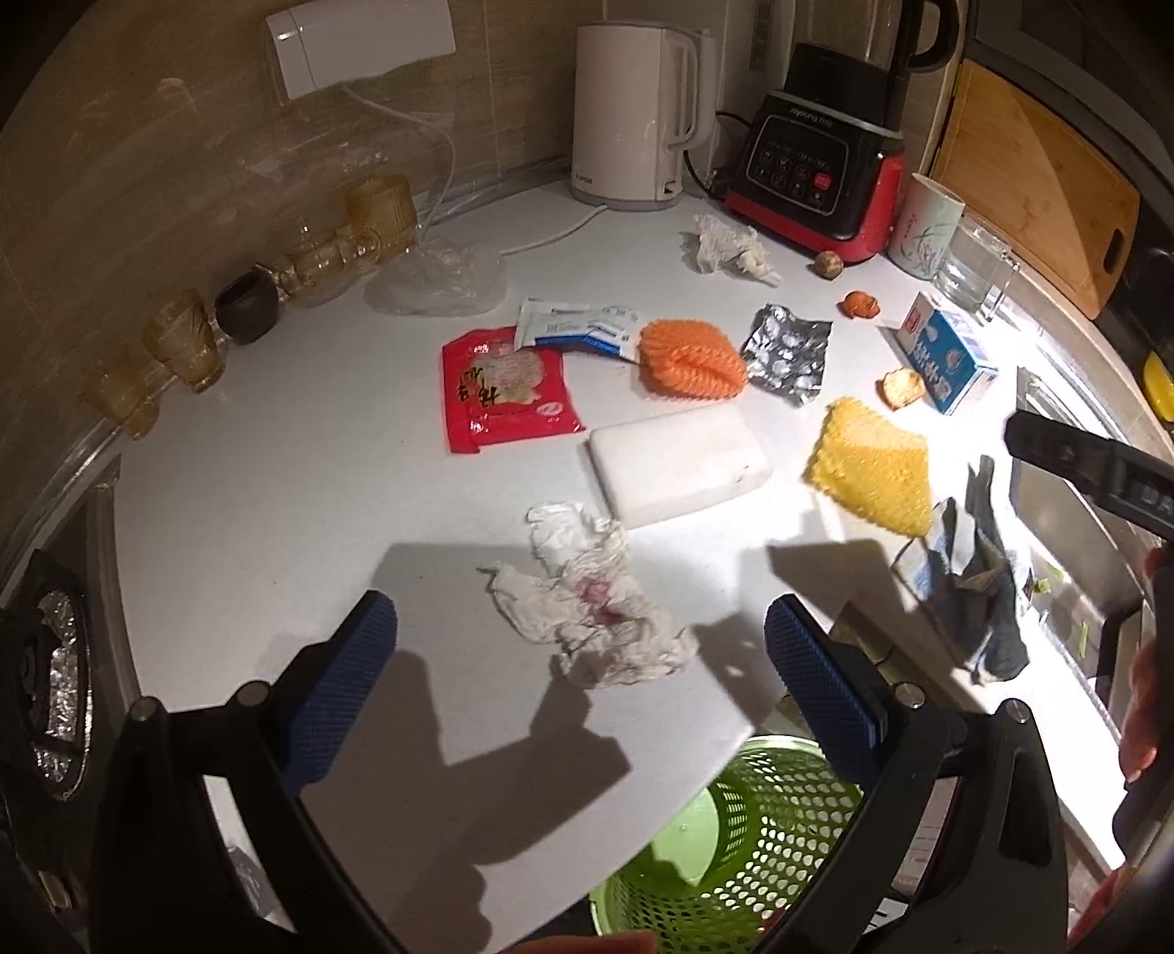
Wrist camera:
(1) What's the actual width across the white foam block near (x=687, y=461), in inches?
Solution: Around 2.4 inches across.
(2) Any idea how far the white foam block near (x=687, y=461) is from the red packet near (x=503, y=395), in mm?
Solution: ~132 millimetres
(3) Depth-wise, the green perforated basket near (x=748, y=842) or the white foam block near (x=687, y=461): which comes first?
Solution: The closer one is the white foam block.
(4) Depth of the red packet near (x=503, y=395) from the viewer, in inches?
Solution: It's about 12.0 inches away.
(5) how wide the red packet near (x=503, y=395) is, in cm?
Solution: The red packet near (x=503, y=395): about 8.6 centimetres.
